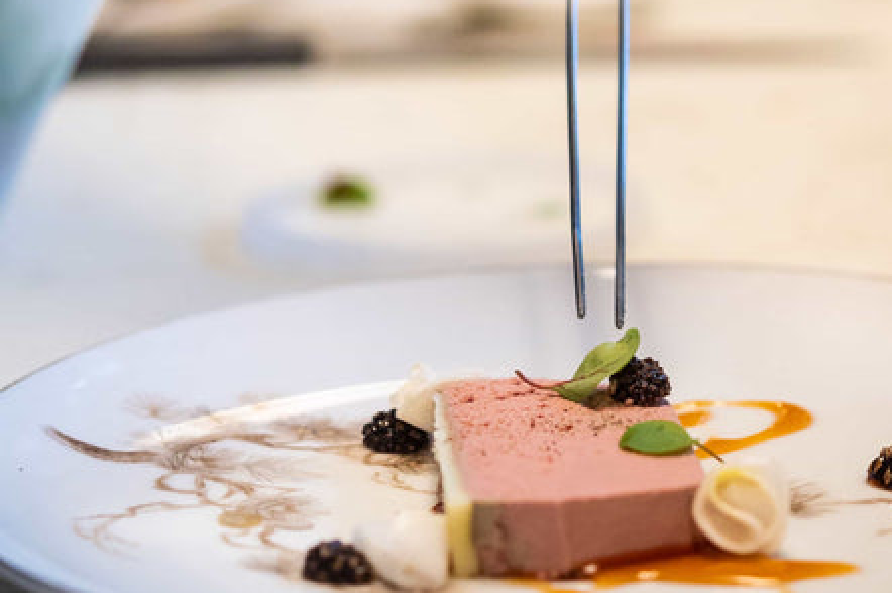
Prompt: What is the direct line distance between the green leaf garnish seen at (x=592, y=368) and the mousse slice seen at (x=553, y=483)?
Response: approx. 5.5 centimetres

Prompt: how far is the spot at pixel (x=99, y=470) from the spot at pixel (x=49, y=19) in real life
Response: approx. 18.3 centimetres

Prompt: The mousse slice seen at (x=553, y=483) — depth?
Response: approx. 61.6 centimetres

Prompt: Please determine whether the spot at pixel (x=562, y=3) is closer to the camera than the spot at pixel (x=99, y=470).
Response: no

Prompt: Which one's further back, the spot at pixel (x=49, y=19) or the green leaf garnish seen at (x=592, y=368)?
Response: the spot at pixel (x=49, y=19)

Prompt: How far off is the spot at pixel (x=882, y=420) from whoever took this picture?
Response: approx. 67.9 centimetres

